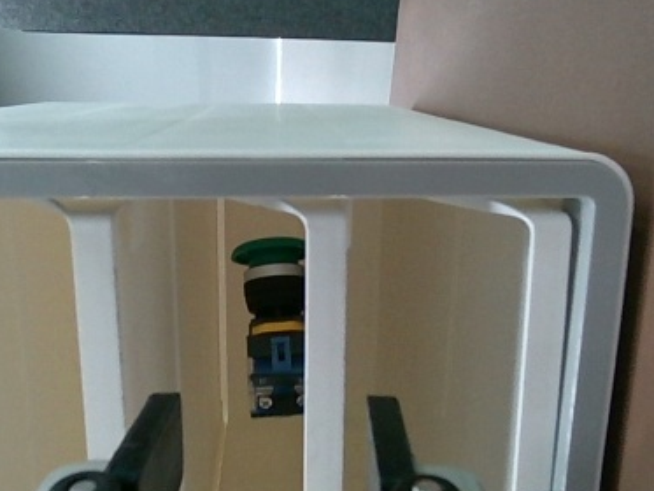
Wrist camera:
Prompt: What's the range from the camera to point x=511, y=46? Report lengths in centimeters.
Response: 31.0 centimeters

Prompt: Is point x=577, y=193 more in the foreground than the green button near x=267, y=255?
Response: yes

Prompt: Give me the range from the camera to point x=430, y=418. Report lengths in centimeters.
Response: 32.8 centimeters

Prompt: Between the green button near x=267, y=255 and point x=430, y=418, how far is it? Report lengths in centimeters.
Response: 11.0 centimeters

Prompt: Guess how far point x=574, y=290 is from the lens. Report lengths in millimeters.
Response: 207 millimeters

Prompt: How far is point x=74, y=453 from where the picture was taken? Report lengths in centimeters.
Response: 35.3 centimeters

